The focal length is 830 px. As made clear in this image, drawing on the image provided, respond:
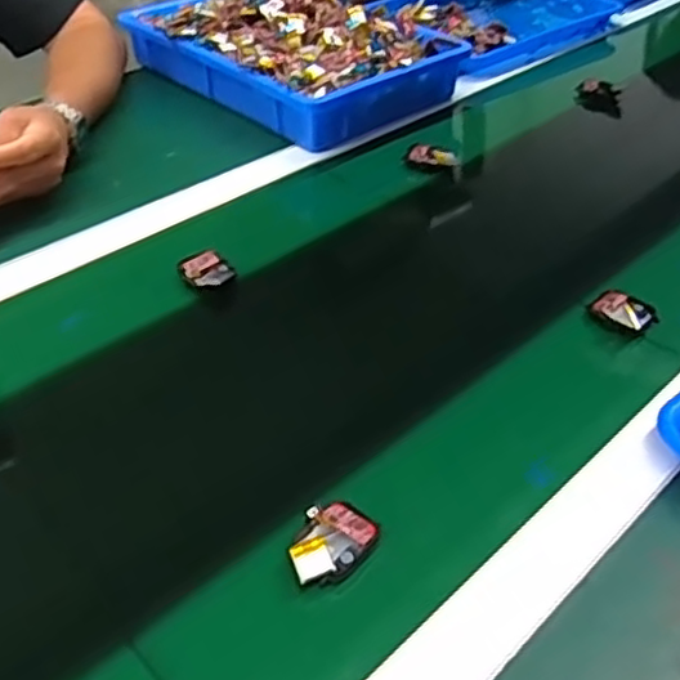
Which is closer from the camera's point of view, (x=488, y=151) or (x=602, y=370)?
(x=602, y=370)

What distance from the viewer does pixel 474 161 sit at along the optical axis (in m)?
2.797

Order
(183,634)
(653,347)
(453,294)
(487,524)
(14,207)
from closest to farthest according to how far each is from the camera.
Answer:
(183,634) → (487,524) → (653,347) → (14,207) → (453,294)

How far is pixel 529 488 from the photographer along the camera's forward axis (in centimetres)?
51.1

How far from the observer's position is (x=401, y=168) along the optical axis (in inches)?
31.56

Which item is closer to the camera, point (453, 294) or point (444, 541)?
point (444, 541)

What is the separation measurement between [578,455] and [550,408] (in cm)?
5.1

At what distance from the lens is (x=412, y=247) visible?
1.393m

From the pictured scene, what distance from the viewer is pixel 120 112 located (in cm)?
90.4

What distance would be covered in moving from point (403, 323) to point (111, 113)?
0.650 meters

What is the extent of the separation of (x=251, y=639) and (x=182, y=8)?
765mm

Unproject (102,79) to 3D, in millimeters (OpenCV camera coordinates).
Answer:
(-250, -275, 853)

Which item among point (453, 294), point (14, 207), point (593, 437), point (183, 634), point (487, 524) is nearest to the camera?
point (183, 634)

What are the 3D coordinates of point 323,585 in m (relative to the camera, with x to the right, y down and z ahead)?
(-0.008, 0.130, 0.457)

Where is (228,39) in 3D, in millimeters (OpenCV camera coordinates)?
(-122, -330, 884)

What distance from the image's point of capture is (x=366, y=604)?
0.454m

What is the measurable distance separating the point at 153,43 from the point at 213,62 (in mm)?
119

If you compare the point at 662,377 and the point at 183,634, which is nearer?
the point at 183,634

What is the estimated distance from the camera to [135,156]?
0.816 meters

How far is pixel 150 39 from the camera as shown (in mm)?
922

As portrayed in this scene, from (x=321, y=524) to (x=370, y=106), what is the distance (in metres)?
0.508

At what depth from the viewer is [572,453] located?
21.14 inches

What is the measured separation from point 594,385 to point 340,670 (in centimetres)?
27.3
